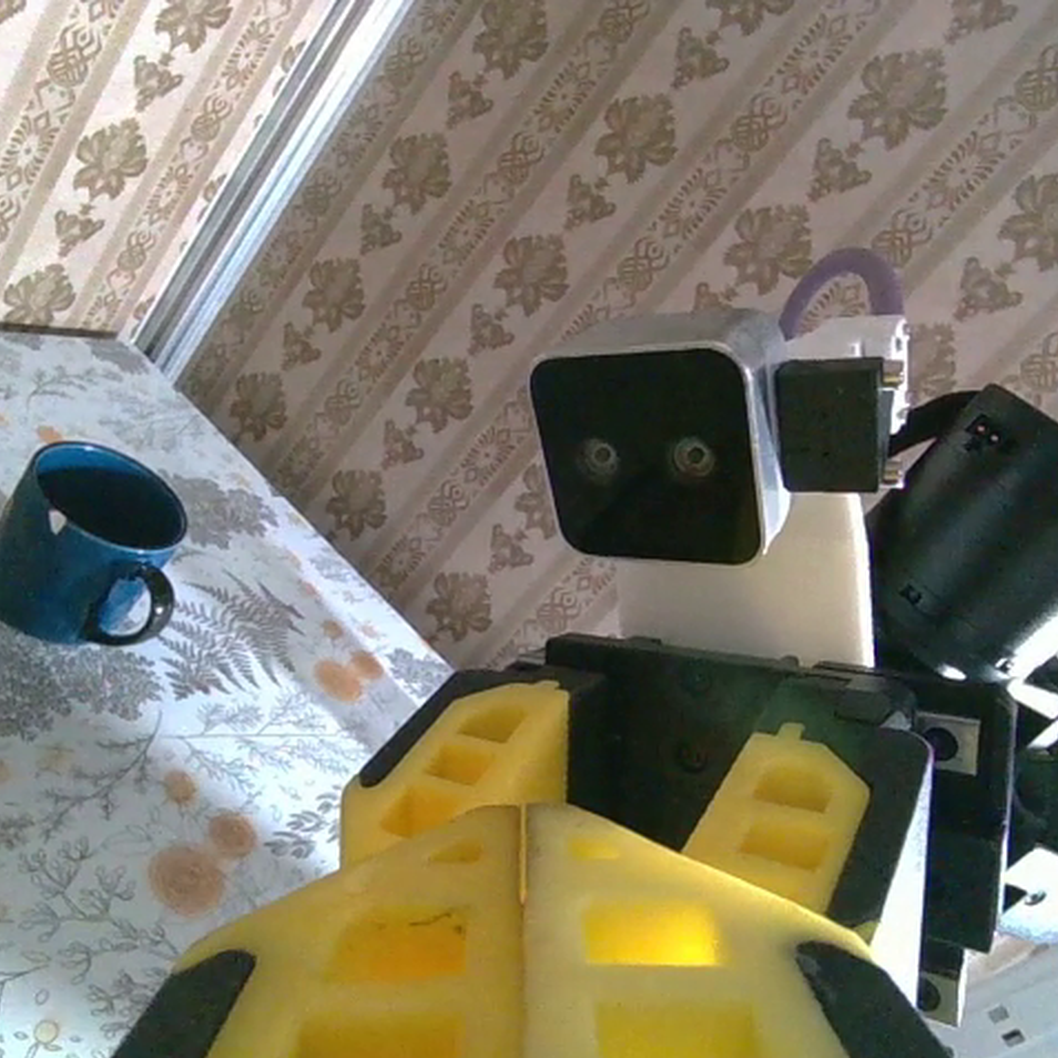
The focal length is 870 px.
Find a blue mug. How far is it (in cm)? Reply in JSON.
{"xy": [94, 548], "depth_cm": 44.8}
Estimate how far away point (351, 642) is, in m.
0.686
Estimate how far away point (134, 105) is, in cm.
65.8
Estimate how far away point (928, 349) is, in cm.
64.2
